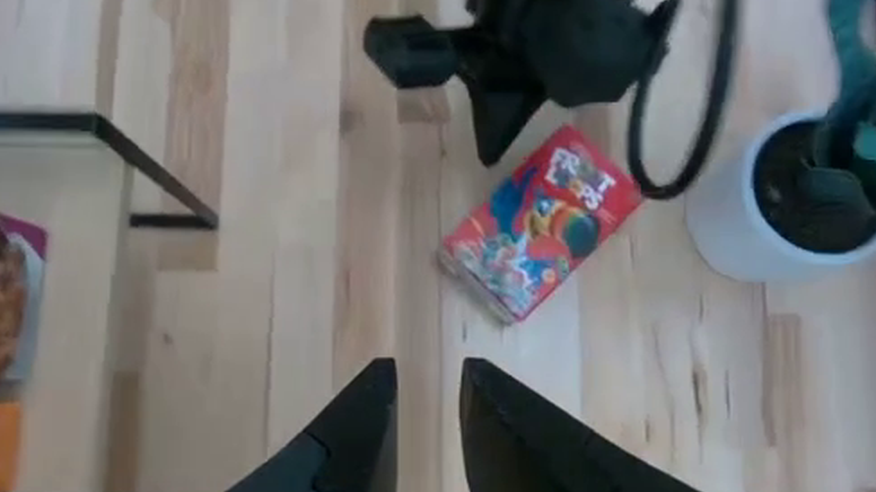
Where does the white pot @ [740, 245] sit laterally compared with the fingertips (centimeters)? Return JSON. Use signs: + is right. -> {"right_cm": 22.6}
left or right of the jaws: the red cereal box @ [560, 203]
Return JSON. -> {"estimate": "right"}
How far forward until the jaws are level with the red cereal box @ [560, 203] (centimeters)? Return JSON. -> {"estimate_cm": 29.0}
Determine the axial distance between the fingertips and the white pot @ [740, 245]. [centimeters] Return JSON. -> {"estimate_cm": 26.4}
